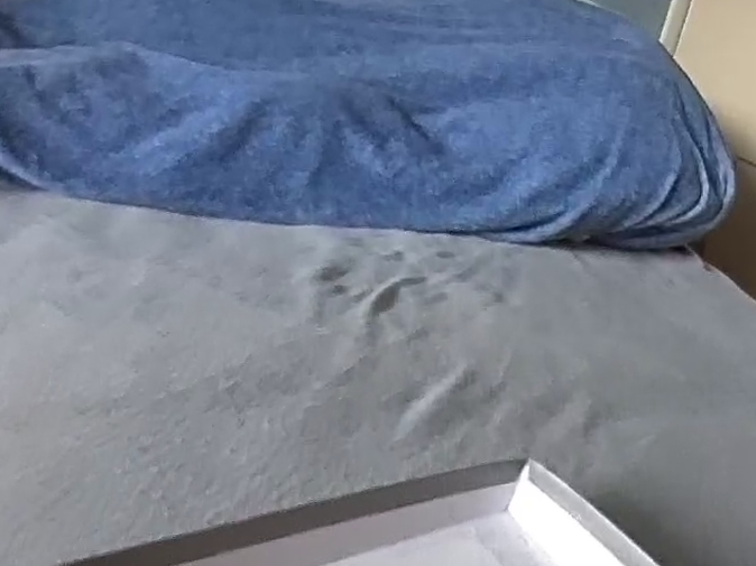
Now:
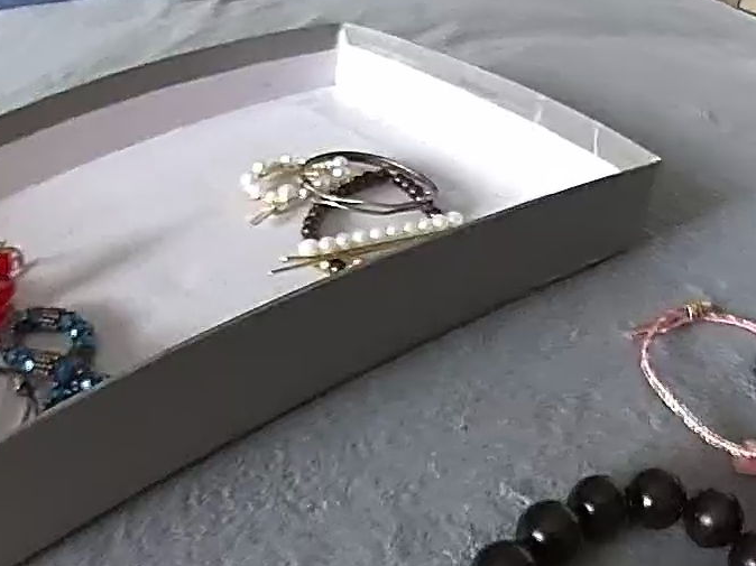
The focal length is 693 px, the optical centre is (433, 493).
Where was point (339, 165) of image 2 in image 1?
out of view
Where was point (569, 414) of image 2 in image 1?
out of view
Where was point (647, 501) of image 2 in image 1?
out of view
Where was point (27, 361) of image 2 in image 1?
out of view
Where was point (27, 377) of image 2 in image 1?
out of view
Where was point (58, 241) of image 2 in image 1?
out of view
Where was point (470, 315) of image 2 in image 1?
out of view
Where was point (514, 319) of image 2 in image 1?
out of view
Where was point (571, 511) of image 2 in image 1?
out of view
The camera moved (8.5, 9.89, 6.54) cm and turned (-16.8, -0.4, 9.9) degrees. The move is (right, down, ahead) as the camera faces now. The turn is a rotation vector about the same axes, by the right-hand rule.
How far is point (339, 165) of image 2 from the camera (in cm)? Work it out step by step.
In image 1: out of view, so can't triangulate
Depth ≈ 23.3 cm
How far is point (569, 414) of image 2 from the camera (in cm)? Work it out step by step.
In image 1: out of view, so can't triangulate
Depth ≈ 17.9 cm
